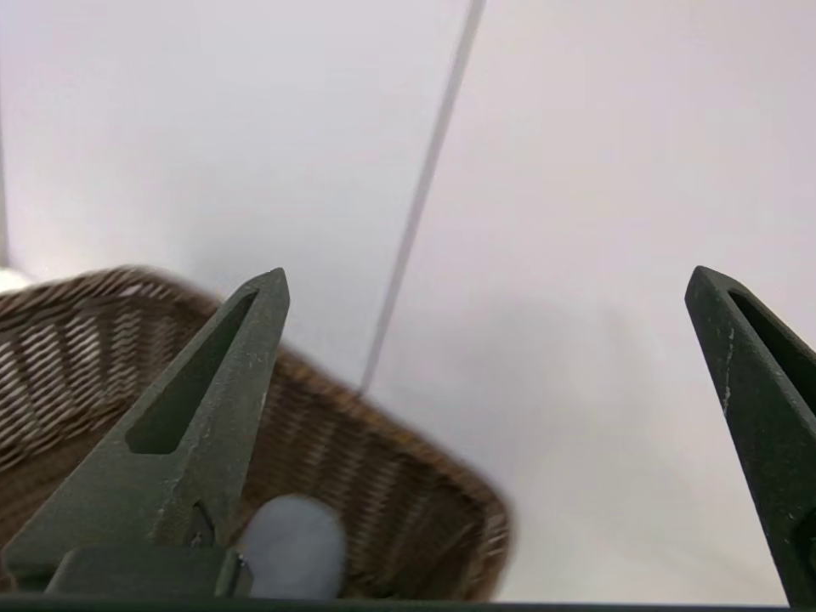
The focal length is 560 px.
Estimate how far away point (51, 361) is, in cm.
32.9
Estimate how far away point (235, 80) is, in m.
0.328
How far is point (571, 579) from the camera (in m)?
0.292
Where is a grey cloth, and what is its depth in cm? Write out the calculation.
Pixel: (294, 544)
Edge pixels: (238, 545), (346, 549)
Span in the image = √((346 - 238)² + (549 - 545)²) = 108 px
Real span ≈ 5.6 cm
Depth = focal length · real span / span in the image = 560 · 5.6 / 108 = 29.0 cm
